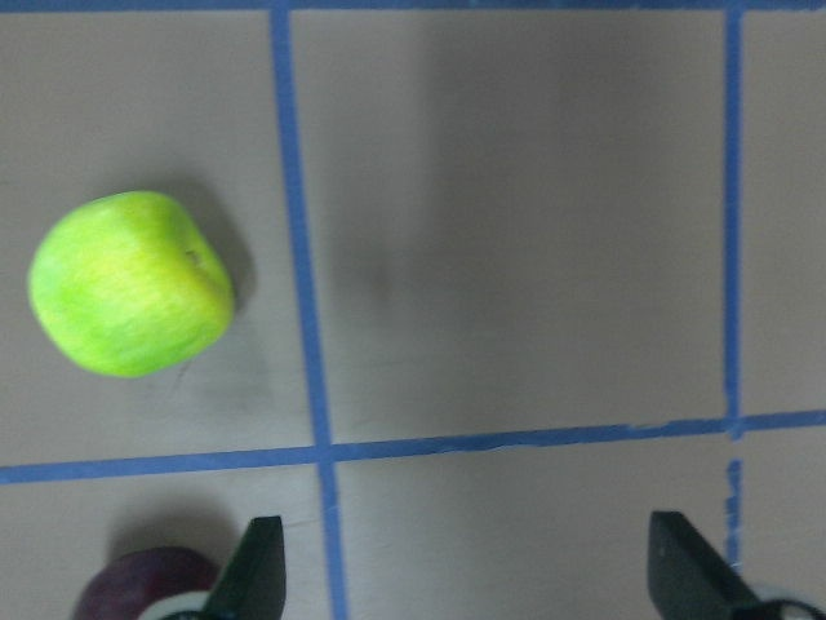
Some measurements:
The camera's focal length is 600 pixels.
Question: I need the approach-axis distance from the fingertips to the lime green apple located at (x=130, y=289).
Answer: 83 millimetres.

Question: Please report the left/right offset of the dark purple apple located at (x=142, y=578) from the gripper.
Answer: 145 millimetres to the left or so.

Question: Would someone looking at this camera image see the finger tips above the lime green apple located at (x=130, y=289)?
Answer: No.

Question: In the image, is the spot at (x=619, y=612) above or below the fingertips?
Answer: In the image, the spot at (x=619, y=612) is below the fingertips.

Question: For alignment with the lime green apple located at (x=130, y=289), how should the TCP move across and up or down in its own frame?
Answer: Move the gripper 126 millimetres to the left and 57 millimetres up.

